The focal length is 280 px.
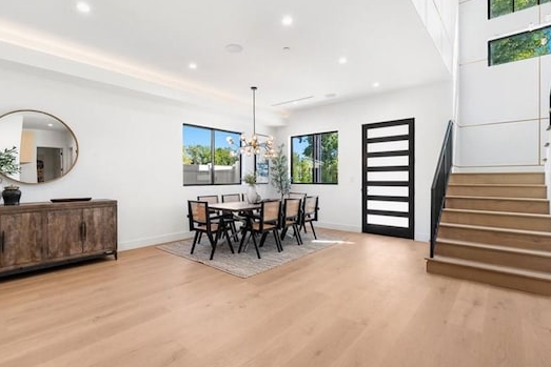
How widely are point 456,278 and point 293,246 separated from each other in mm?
2441

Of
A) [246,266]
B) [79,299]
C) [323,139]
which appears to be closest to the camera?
[79,299]

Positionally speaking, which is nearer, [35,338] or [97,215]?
[35,338]

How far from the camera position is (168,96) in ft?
16.8

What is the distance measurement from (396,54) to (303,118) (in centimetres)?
352

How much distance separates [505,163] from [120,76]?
703 centimetres

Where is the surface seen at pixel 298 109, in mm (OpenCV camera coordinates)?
(598, -1960, 7536)

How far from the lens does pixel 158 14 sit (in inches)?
120

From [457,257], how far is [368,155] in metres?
3.12

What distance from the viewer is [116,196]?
15.8ft

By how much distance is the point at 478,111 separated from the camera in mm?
5801

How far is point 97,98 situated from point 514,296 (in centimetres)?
617

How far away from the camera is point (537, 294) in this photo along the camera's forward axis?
10.1 ft

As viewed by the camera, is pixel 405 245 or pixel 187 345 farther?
pixel 405 245

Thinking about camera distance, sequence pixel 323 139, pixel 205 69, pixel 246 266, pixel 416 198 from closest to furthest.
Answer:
pixel 246 266 → pixel 205 69 → pixel 416 198 → pixel 323 139

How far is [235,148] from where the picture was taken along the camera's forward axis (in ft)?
22.7

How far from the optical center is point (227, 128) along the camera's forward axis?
6847 millimetres

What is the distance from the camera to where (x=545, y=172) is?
180 inches

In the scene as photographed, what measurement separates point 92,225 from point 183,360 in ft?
9.80

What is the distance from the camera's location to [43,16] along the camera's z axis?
10.0ft

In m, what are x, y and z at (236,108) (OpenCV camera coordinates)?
(-0.91, -1.72, 6.45)

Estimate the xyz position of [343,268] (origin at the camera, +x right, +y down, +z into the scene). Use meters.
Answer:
(0.92, 1.16, 3.93)

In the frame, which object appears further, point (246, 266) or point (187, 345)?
point (246, 266)
